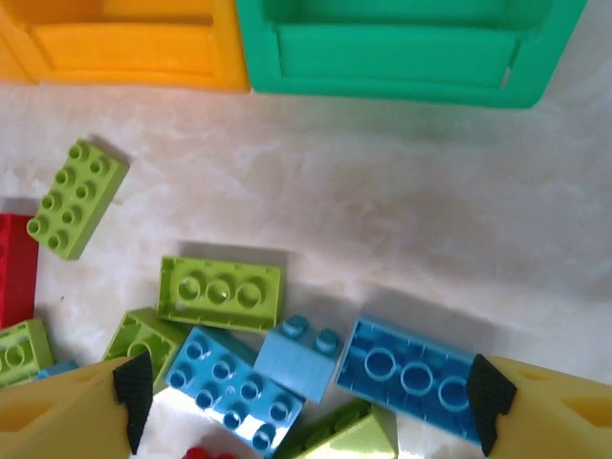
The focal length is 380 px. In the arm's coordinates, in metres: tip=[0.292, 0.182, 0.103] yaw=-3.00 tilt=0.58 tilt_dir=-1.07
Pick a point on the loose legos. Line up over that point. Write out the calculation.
Loose legos: pixel (221, 292)
Spot straight below the gripper: (349, 320)
Gap right in the image: about -0.064 m
Gap up in the image: about 0.013 m
Image right, in the arm's axes = (cos(yaw), sin(yaw)) = (cos(-3.00), sin(-3.00)) = (-0.990, -0.141)
Image up, in the arm's axes = (-sin(yaw), cos(yaw)) = (0.141, -0.990)
Move = gap right * image right + gap up * image up = -0.064 * (-0.990, -0.141) + 0.013 * (0.141, -0.990) = (0.065, -0.004) m
Target = tip + move = (0.292, 0.182) + (0.065, -0.004) = (0.357, 0.178) m
Length of the move = sqrt(0.065^2 + (-0.004)^2) = 0.065 m
Lined up already (within 0.02 m)? 0.065 >= 0.02, so no
